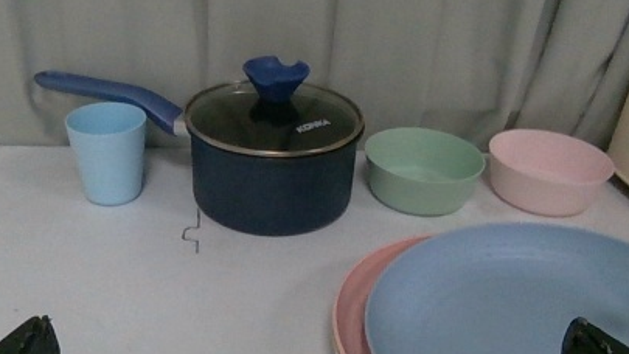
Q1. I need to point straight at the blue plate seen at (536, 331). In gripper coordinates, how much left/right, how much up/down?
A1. right: 20.8 centimetres, down: 24.4 centimetres

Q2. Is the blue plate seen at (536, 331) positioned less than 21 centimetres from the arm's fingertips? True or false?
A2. false

